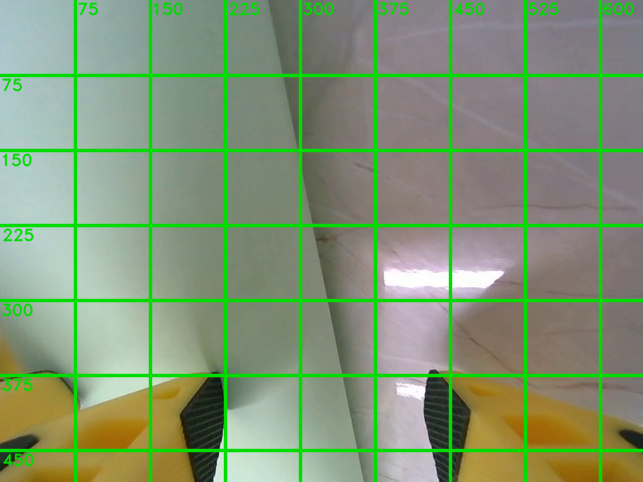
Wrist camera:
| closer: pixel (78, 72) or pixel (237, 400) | Pixel (78, 72) |
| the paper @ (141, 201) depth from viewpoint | 10.2 centimetres |
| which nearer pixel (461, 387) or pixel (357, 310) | Pixel (461, 387) |
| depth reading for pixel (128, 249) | 10.9 centimetres |
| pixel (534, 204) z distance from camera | 7.1 centimetres |
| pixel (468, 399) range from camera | 7.3 centimetres |
